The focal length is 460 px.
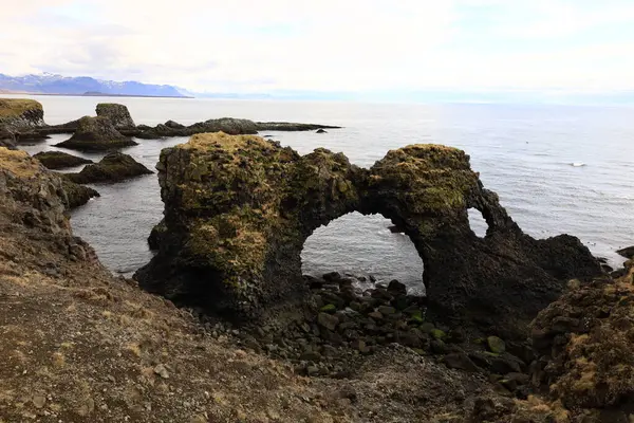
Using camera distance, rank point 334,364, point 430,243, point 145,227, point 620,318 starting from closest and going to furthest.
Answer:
point 620,318 < point 334,364 < point 430,243 < point 145,227

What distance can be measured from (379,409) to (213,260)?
49.1ft

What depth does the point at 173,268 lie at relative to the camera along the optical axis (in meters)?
32.5

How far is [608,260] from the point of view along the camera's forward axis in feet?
154

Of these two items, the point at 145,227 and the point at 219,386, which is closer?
the point at 219,386

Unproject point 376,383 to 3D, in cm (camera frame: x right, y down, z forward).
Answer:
(294, 846, 2261)

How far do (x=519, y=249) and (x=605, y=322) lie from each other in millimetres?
20130

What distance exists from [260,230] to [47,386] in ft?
66.5

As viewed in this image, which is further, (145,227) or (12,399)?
(145,227)

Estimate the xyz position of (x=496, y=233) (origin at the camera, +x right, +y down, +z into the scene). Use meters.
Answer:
(14.74, 1.78, 37.78)

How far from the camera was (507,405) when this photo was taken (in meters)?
16.9

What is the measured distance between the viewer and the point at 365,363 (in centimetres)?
2609

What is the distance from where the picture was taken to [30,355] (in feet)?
45.4

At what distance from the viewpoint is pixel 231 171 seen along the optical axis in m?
32.3

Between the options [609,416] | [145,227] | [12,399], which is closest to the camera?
[12,399]

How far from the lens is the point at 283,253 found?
33688mm

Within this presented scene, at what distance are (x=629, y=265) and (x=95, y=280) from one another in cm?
2750

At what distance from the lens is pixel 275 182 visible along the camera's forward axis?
3447 centimetres

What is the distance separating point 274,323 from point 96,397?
17.4 m

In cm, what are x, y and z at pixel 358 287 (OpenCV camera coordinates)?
(350, 634, 3850)

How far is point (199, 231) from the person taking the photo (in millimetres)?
31094

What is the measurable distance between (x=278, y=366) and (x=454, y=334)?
14711mm

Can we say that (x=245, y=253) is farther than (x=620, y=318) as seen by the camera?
Yes
